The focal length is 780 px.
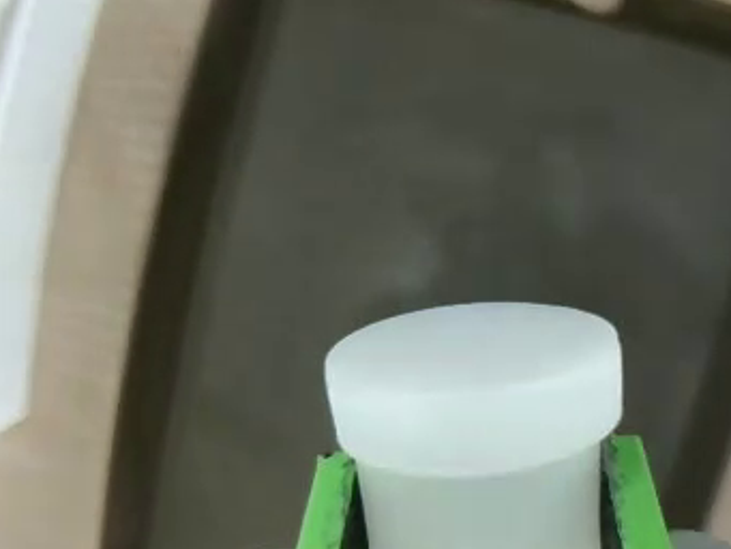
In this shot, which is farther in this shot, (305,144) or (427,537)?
(305,144)

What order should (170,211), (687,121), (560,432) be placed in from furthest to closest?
(170,211), (687,121), (560,432)

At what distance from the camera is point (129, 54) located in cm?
39.3

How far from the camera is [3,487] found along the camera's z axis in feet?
1.401

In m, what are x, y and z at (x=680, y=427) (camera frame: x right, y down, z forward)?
(0.146, 0.071, 0.335)

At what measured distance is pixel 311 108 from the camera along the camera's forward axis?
14.45 inches

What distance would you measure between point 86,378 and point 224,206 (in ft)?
0.411

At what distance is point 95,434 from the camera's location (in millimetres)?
408

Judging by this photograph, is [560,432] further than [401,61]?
No

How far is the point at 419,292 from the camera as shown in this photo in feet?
1.180

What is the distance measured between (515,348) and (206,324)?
0.267 m

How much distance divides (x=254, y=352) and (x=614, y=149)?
0.647 feet

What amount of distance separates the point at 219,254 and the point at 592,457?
27.8 cm

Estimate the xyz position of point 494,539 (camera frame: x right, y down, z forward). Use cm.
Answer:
(2.1, 4.5, 12.5)

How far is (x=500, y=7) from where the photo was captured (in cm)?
34.5

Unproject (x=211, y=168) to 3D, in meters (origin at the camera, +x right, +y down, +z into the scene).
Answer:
(-0.076, -0.052, 0.372)

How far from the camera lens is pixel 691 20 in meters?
0.311

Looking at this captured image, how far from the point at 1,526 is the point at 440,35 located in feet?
1.247

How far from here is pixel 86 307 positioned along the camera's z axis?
40.4 cm

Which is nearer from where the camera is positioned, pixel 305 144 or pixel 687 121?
pixel 687 121

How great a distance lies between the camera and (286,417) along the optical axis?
1.241 ft

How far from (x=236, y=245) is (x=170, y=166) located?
2.04 inches

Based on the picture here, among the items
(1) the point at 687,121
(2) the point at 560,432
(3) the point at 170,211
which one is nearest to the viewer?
(2) the point at 560,432
